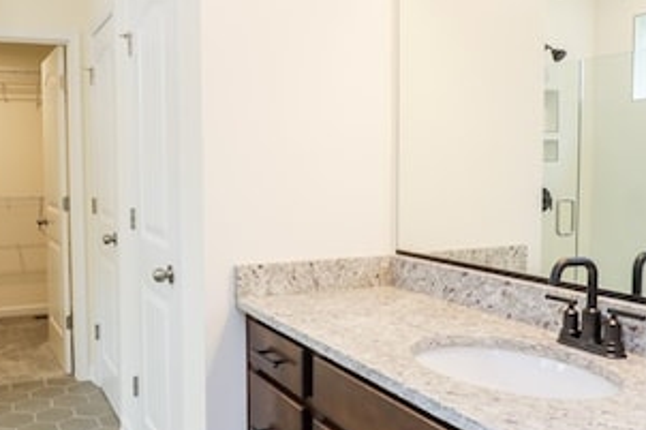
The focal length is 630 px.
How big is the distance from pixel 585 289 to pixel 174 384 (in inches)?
52.8

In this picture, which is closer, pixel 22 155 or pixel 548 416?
pixel 548 416

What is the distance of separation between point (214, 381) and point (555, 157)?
1126 mm

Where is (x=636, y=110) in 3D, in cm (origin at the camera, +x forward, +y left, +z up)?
(151, -66, 23)

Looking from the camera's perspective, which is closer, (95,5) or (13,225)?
(95,5)

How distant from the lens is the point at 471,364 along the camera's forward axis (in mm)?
1579

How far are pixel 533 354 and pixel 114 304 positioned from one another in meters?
2.10

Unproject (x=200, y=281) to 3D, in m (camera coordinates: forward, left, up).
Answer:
(1.86, 0.38, -0.20)

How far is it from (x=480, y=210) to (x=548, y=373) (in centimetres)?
59

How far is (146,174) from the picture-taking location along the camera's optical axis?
7.65 ft

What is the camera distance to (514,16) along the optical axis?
72.1 inches

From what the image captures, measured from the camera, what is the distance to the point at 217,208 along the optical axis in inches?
71.8

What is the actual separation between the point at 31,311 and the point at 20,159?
1310 mm

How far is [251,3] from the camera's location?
1830 mm

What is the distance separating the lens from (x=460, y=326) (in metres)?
1.66

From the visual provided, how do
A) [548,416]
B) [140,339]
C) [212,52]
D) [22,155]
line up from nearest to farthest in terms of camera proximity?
[548,416]
[212,52]
[140,339]
[22,155]

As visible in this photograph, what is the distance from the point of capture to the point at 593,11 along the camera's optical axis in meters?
1.58

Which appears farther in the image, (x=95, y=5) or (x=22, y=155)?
(x=22, y=155)

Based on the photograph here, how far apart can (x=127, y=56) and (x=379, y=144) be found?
114cm

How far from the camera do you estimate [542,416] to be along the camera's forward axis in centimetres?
110

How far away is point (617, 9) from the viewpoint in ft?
5.03

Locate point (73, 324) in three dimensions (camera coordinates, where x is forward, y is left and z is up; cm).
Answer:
(356, 150, -65)

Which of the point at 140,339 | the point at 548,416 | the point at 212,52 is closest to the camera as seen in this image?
the point at 548,416
